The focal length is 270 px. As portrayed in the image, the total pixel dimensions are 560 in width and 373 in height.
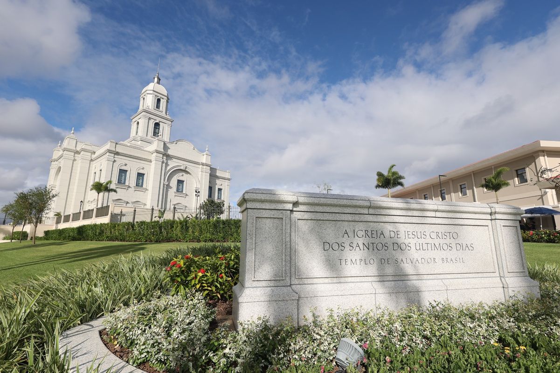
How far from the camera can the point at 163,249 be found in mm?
11703

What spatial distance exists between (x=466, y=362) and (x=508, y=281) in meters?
3.19

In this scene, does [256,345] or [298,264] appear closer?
[256,345]

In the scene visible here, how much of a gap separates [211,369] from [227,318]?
1.45 meters

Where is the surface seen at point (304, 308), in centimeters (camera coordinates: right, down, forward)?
(34, 173, 385)

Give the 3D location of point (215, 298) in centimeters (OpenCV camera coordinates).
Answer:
(-110, 191, 464)

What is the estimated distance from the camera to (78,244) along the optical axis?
16.0 meters

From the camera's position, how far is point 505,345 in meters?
3.27

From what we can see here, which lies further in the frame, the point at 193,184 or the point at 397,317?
the point at 193,184

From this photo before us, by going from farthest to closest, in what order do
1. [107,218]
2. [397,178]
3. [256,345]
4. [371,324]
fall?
[397,178] → [107,218] → [371,324] → [256,345]

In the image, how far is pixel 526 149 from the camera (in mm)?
20969

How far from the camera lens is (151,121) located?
42.8 meters

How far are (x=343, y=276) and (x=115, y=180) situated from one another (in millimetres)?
36284

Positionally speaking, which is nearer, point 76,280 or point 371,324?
point 371,324

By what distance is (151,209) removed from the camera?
23.6m

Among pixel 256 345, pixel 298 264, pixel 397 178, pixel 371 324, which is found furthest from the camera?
pixel 397 178

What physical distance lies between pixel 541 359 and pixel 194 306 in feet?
12.4

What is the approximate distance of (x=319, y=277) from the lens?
160 inches

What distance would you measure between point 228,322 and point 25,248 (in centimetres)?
1754

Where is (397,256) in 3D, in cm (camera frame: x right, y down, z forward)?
(194, 116, 448)

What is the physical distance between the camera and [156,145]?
36438 millimetres

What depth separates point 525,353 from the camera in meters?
2.90

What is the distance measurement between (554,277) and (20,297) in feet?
31.6
